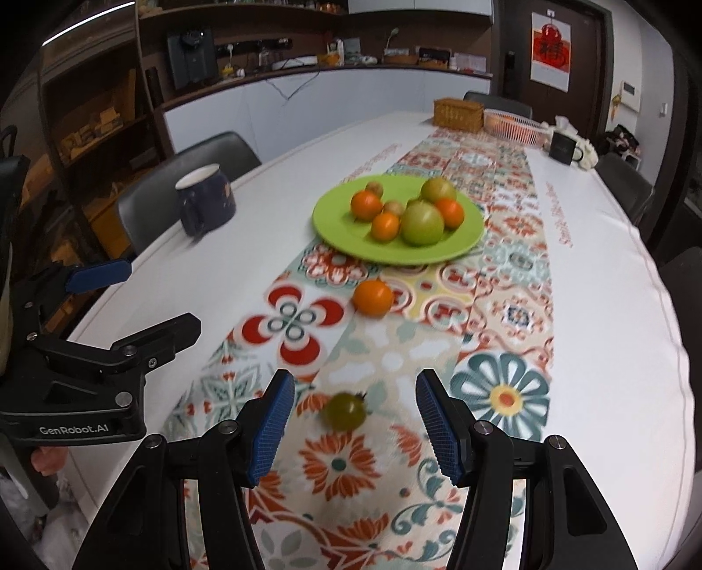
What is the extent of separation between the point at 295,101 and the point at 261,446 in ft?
4.83

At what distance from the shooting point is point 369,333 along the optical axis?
0.23 m

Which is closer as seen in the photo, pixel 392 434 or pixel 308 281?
pixel 392 434

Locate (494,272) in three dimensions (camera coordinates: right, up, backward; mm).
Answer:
(154, 32, -269)

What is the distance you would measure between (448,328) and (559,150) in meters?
0.80

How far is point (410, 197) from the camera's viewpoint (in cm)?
37.1

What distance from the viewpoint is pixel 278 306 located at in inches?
10.10

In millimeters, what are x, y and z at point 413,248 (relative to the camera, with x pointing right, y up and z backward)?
(63, 57, -282)

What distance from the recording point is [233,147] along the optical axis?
51.8 cm

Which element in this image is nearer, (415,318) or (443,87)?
(415,318)

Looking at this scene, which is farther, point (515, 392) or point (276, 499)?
point (515, 392)

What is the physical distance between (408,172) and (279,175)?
25.2cm

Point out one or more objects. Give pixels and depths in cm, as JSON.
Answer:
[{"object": "green plate", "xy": [334, 228], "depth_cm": 31.1}, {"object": "loose orange", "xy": [373, 298], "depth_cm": 22.4}, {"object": "small green tomato", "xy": [345, 411], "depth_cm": 16.3}, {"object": "dark blue mug", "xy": [204, 200], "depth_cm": 32.6}]

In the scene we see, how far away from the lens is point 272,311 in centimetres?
25.2

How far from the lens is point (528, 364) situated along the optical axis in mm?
195

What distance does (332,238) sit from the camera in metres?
0.29

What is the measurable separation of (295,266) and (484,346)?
210 mm

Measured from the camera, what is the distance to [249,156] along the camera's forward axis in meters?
0.55
